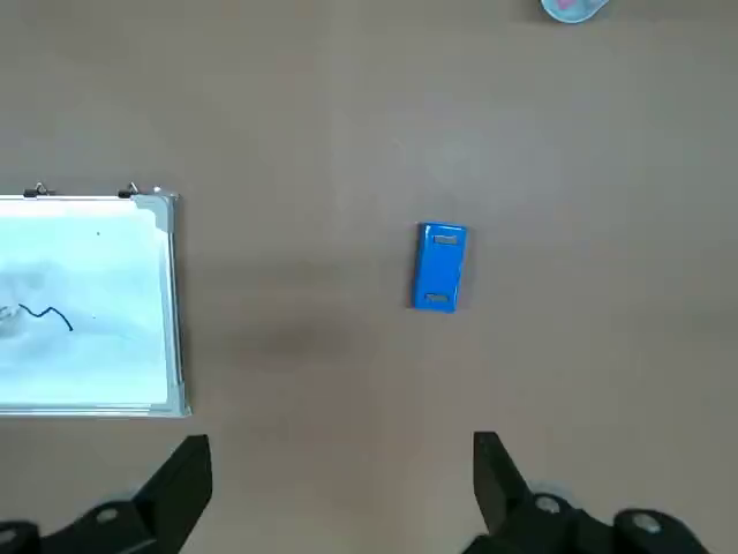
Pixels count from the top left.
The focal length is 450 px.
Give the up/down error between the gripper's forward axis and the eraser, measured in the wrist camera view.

Up: 22 millimetres.

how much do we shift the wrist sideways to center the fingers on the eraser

Right: 93 millimetres.

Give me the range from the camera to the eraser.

549 millimetres.

